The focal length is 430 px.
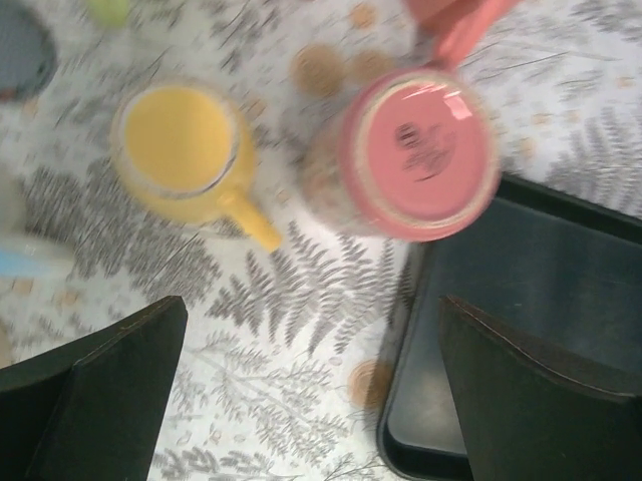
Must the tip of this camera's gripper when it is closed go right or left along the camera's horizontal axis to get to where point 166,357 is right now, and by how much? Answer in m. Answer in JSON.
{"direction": "left", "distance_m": 0.044}

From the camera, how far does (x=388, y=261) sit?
1.083ft

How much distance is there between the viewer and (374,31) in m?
0.320

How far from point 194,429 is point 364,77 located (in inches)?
11.19

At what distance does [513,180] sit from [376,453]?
9.27 inches

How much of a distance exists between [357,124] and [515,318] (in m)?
0.241

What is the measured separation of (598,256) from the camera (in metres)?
0.368

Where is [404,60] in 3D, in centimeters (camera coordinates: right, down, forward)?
(6.3, -13.6, 32.5)

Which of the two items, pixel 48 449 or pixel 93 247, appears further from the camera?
pixel 93 247

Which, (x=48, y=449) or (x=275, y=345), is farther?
(x=275, y=345)

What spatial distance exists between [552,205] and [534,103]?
85 millimetres

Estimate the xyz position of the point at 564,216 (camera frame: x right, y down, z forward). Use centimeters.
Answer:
(20.2, -1.9, 35.6)

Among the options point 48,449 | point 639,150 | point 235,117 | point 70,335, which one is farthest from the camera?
point 639,150

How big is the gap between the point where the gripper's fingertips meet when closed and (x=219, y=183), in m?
0.084

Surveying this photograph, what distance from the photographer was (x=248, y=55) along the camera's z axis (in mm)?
302

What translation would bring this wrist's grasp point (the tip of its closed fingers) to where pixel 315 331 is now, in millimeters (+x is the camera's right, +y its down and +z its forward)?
(-1, 47, 171)

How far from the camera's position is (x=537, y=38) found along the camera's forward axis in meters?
0.348

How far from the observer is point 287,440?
0.320 metres

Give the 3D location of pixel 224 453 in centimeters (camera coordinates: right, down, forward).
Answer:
(-7.1, 15.5, 31.0)

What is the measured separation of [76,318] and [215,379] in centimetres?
10.2

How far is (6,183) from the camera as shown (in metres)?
0.258

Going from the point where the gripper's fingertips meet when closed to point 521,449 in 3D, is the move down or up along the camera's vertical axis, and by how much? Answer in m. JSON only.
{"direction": "down", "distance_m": 0.023}

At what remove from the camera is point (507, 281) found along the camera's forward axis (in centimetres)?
35.1

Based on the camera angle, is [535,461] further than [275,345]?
No

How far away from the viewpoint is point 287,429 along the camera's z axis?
1.048 ft

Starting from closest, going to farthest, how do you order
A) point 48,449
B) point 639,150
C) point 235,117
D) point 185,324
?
1. point 48,449
2. point 185,324
3. point 235,117
4. point 639,150

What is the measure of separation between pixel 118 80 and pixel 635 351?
1.553 feet
